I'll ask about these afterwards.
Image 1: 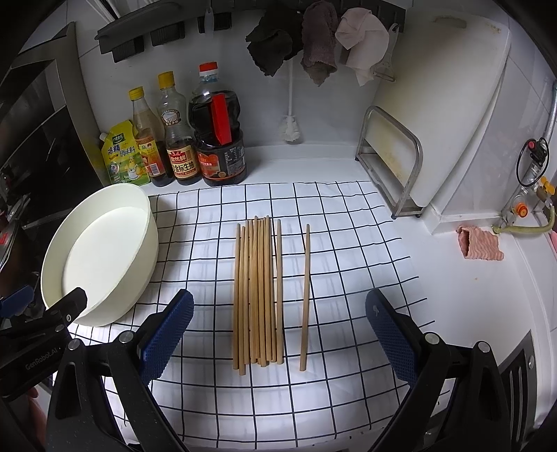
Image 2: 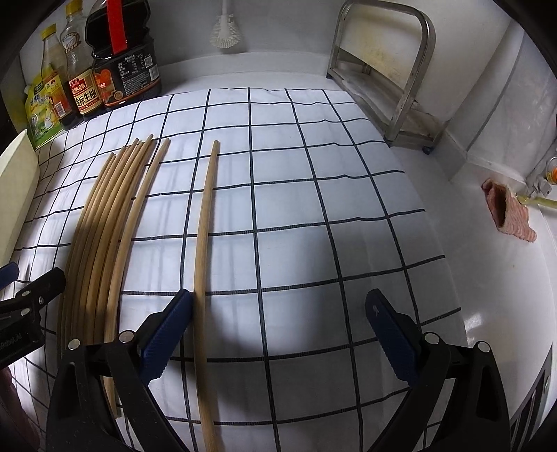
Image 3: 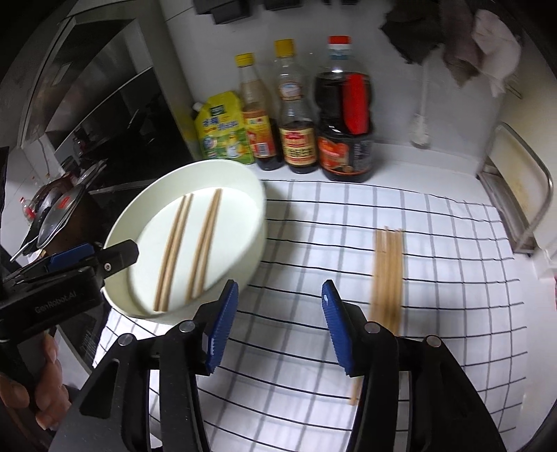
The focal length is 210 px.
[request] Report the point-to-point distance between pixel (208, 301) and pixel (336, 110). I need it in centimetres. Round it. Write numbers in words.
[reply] Thirty-two centimetres
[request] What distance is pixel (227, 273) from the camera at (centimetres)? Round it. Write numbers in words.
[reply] Twenty-one centimetres
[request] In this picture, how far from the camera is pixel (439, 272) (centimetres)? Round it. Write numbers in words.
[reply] Twenty-four centimetres
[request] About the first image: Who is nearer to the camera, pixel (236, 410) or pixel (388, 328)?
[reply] Pixel (388, 328)
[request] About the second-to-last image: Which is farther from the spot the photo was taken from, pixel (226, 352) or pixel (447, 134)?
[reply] Pixel (447, 134)
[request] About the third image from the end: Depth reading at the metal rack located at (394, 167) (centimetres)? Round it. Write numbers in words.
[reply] Thirty-seven centimetres
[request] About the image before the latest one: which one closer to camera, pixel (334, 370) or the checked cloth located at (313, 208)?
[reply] Pixel (334, 370)
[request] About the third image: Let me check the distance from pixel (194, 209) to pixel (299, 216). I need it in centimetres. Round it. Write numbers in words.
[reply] Nineteen centimetres
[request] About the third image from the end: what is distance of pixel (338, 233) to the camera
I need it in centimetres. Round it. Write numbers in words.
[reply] Thirty-six centimetres
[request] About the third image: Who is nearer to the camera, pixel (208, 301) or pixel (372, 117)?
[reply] Pixel (208, 301)
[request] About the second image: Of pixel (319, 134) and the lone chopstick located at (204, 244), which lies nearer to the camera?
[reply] The lone chopstick located at (204, 244)
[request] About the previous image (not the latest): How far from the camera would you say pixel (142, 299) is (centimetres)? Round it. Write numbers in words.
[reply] Eleven centimetres
